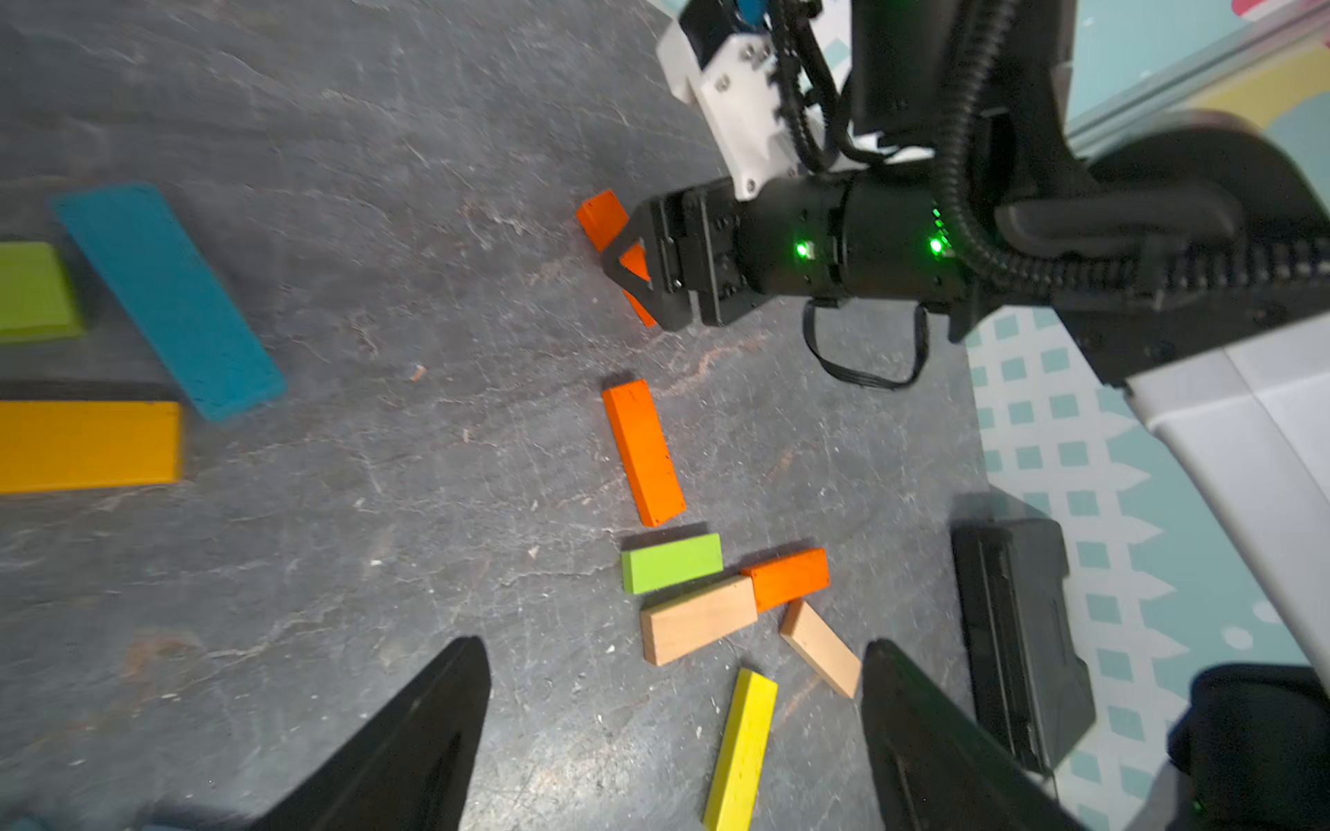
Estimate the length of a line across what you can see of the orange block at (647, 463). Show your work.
Actual span ≈ 8.9 cm
Edge pixels: (623, 385), (666, 521)
Apparent span = √((666 − 623)² + (521 − 385)²) = 143 px
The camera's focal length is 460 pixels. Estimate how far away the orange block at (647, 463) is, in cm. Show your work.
Distance = focal length × actual span ÷ apparent span = 460 × 8.9 ÷ 143 = 28.6 cm
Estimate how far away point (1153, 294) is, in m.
0.136
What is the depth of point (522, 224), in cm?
29.7
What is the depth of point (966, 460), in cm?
62.3
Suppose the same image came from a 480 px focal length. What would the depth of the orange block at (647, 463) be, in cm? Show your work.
Distance = focal length × actual span ÷ apparent span = 480 × 8.9 ÷ 143 = 29.9 cm
